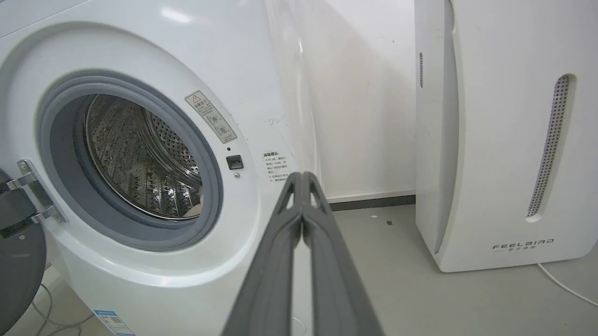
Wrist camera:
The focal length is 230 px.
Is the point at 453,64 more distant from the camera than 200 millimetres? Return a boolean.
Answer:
true
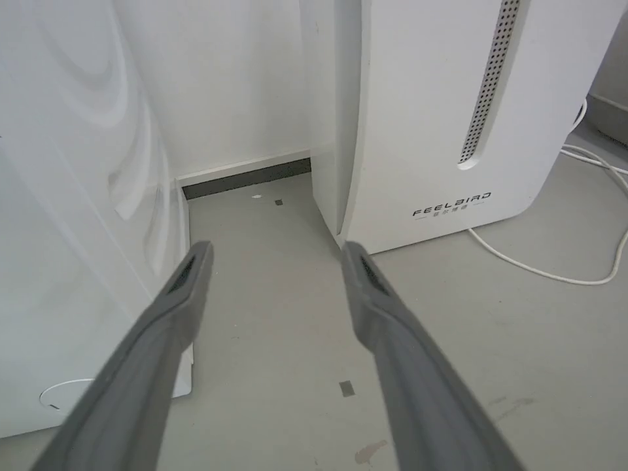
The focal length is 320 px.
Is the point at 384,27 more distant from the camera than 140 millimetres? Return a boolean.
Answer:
true
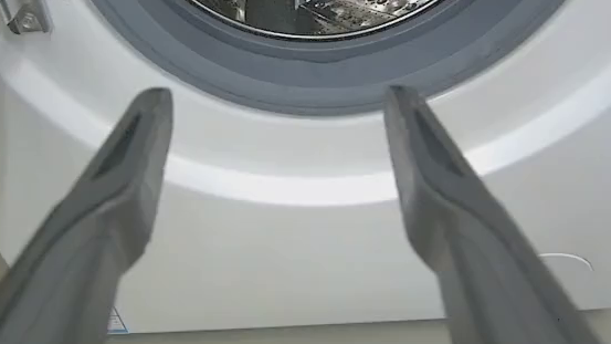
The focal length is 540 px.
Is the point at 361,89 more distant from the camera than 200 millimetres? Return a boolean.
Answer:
true
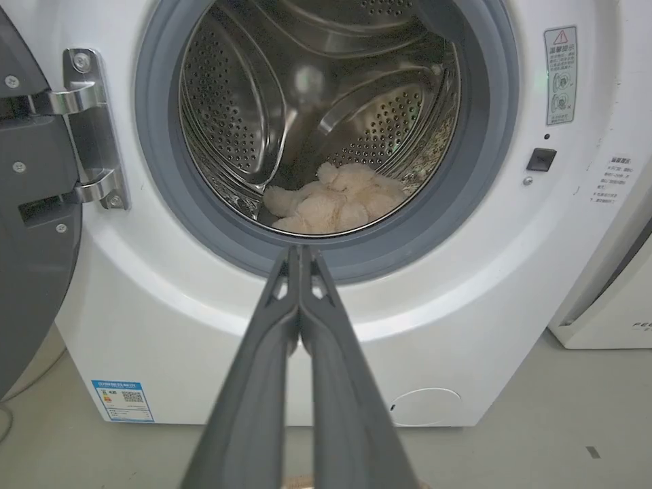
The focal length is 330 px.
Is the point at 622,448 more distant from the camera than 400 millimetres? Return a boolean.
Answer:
true
